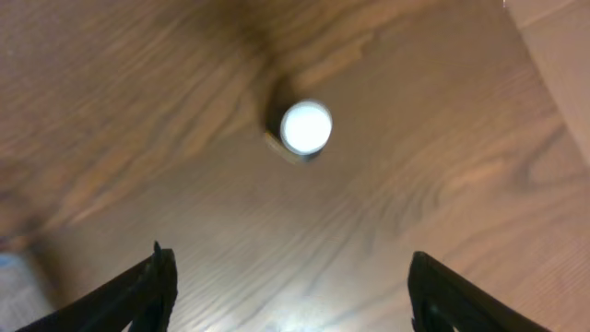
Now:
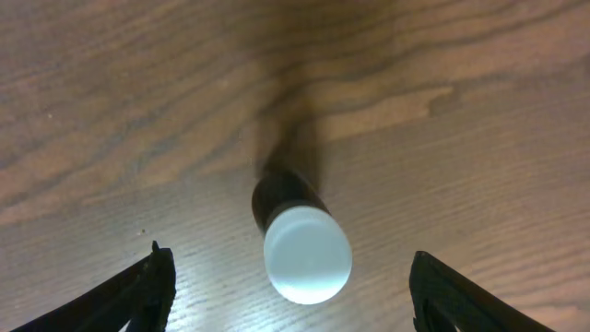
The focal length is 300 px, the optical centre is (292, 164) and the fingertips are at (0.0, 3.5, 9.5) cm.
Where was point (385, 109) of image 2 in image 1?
[333, 60]
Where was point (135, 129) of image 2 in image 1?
[167, 120]
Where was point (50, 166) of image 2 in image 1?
[117, 161]
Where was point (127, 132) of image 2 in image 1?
[163, 123]
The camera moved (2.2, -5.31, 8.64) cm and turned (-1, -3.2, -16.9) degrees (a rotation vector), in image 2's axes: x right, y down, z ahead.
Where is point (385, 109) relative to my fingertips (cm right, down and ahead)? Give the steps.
Same point in image 1: (333, 60)
Lens distortion: small
With the camera's turn undone = (333, 60) rotated by (1, 3.2, 16.9) degrees = (380, 72)
Parallax in y = 72 - 109 = -37 px
Pixels from centre = 72 - 164 = -92 px
Depth = (focal length * move down - pixels from centre * move ahead) / parallax = (300 * (-5.31) - (-92) * 8.64) / (-37) = (-1593 - (-794.88)) / (-37) = -798.12 / (-37) = 21.6 cm
Right of the camera = (x - centre x) * depth / focal length = (385 - 292) * 21.6 / 300 = 6.7 cm
Down from the camera = (y - centre y) * depth / focal length = (109 - 164) * 21.6 / 300 = -4.0 cm
From the fingertips = (right, down, depth) - fingertips = (6.7, -4.0, 21.6) - (0.0, 3.5, 9.5) = (6.7, -7.5, 12.1) cm
Between the fingers? no
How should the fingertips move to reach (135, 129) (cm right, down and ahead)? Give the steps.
Same point in image 1: (167, 120)
Lens distortion: small
With the camera's turn undone = (167, 120) rotated by (1, 3.2, 16.9) degrees = (204, 84)
Parallax in x = 204 - 135 = 69 px
Pixels from centre = 204 - 292 = -88 px
Depth = (focal length * move right - pixels from centre * move ahead) / parallax = (300 * 2.2 - (-88) * 8.64) / 69 = (660 - (-760.32)) / 69 = 1420.32 / 69 = 20.6 cm
Right of the camera = (x - centre x) * depth / focal length = (135 - 292) * 20.6 / 300 = -10.8 cm
Down from the camera = (y - centre y) * depth / focal length = (129 - 164) * 20.6 / 300 = -2.4 cm
From the fingertips = (right, down, depth) - fingertips = (-10.8, -2.4, 20.6) - (0.0, 3.5, 9.5) = (-10.8, -5.9, 11.1) cm
Between the fingers? no
